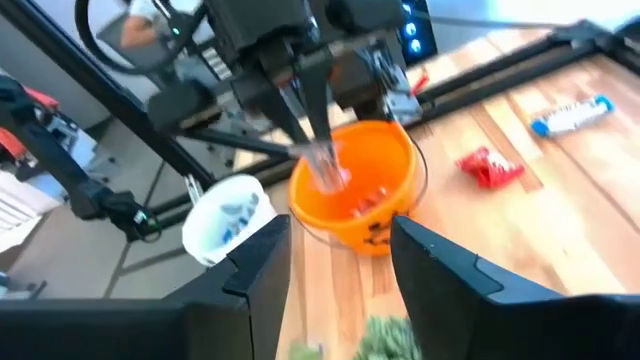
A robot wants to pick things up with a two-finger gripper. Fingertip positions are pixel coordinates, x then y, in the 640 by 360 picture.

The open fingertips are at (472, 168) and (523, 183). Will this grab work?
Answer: No

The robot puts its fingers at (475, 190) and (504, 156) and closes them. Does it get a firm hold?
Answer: Yes

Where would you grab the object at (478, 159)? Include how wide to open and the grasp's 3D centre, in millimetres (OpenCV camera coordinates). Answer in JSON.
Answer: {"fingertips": [[464, 192], [507, 151]], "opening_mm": 90, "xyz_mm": [240, -9, 460]}

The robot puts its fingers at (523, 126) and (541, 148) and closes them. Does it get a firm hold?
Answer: No

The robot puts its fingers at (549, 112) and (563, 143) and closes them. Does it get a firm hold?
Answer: Yes

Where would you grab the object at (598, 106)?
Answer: [[554, 110], [584, 136]]

